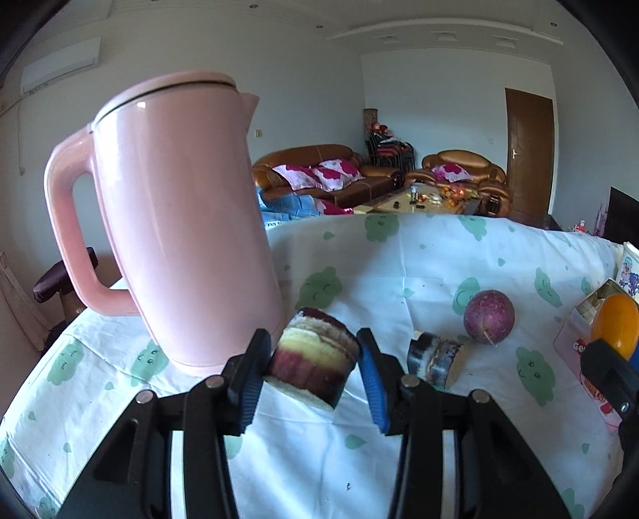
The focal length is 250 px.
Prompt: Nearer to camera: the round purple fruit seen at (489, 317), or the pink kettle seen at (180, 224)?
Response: pink kettle

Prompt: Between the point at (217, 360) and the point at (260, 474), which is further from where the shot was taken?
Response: point at (217, 360)

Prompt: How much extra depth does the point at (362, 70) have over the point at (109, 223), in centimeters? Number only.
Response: 325.1

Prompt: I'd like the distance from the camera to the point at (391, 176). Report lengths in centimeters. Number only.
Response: 304.0

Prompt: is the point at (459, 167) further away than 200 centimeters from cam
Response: yes

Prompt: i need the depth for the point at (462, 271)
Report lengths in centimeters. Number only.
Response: 26.1

